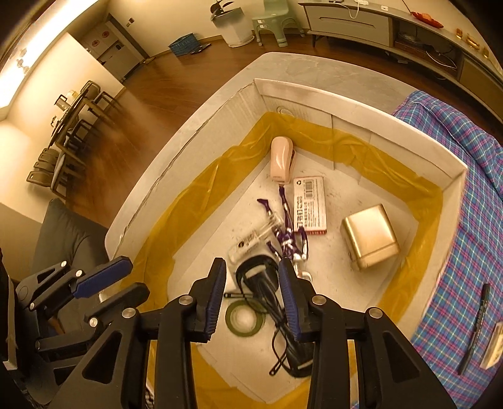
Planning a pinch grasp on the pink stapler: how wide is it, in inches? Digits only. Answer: 1.1
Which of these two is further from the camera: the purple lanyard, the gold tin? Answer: purple lanyard
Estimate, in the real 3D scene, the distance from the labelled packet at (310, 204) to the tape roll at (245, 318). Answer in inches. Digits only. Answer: 6.1
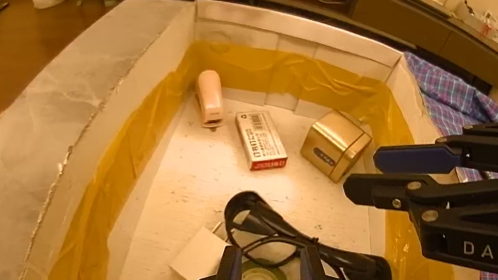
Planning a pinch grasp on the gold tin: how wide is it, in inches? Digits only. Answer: 2.2
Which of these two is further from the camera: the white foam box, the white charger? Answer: white foam box
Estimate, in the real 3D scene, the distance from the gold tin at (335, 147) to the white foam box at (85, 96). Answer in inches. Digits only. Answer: 12.0
